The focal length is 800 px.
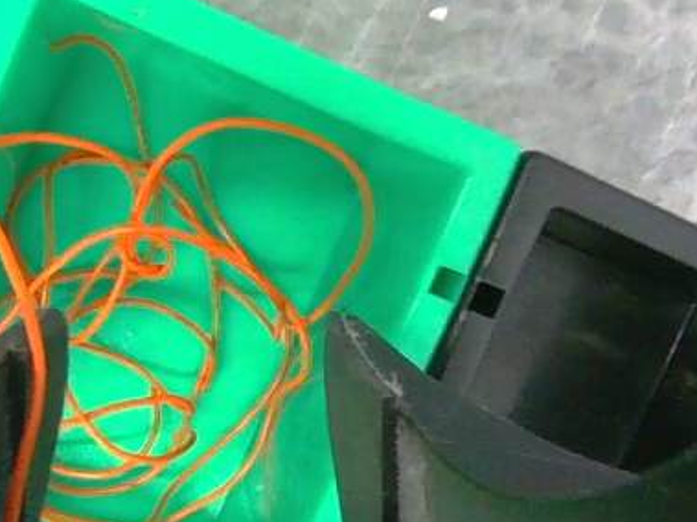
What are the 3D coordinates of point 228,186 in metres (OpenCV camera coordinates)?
(-0.038, -0.023, 0.245)

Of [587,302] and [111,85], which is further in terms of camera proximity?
[587,302]

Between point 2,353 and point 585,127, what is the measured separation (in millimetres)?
214

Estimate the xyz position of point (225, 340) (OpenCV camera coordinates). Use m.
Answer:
(-0.040, 0.025, 0.253)

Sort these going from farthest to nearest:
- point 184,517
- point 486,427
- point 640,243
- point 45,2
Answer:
point 184,517, point 640,243, point 45,2, point 486,427

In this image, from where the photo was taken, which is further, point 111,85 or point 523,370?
point 523,370

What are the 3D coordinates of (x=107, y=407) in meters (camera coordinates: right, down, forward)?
(-0.075, 0.045, 0.240)

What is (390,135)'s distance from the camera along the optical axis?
177mm

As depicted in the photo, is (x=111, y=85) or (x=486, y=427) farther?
(x=111, y=85)

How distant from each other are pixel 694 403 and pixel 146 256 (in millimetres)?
181

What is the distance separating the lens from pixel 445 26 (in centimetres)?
25.7

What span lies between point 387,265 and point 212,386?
81mm

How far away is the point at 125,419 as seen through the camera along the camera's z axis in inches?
9.74

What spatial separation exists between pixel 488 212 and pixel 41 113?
0.12 m

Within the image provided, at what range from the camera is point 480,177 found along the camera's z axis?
0.18 meters

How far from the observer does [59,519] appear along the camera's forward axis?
23.9cm

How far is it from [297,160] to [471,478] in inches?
7.32

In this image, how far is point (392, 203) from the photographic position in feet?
0.71

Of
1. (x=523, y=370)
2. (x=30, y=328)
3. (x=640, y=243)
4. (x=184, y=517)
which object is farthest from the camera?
(x=523, y=370)

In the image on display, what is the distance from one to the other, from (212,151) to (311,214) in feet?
0.12

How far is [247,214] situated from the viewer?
24.8 centimetres

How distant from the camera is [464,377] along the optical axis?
0.616ft

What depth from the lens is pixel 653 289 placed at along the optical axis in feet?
0.93
